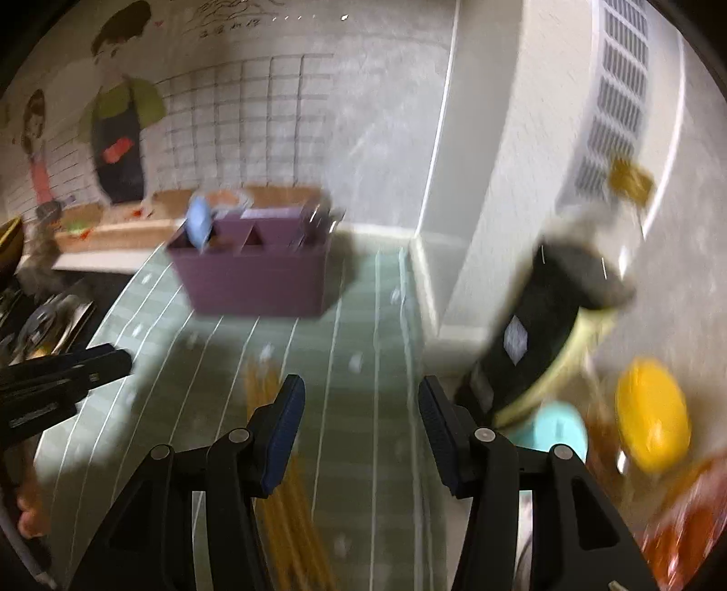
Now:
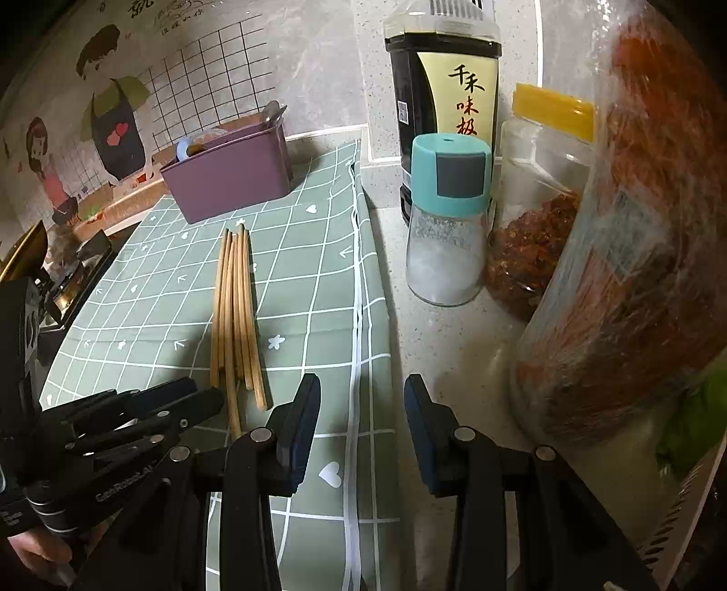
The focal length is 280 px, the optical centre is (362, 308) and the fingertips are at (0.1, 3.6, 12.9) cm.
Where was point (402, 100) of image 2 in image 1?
[525, 328]
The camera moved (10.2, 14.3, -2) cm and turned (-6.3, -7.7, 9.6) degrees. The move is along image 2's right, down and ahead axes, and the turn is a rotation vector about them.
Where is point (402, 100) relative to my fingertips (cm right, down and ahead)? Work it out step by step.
In image 1: (525, 328)
Lens distortion: noticeable, but triangulation still works here
Without the rotation = (525, 328) rotated by (6.3, 7.7, -9.6) degrees = (579, 264)
Disparity in x = 579 - 402 = 177 px
Pixels from centre = 579 - 362 = 217 px
Depth = (focal length · move right - pixels from centre · move ahead) / disparity = (280 · 10.2 - 217 · (-2)) / 177 = (2856 - (-434)) / 177 = 3290 / 177 = 18.6 cm
Right of the camera ≈ 3.4 cm
Down from the camera ≈ -17.5 cm
From the fingertips = (right, down, depth) - fingertips = (3.4, -17.5, 18.6) - (0.1, 3.6, 12.9) = (3.3, -21.1, 5.7) cm
Would the fingertips close on that exact spot? no
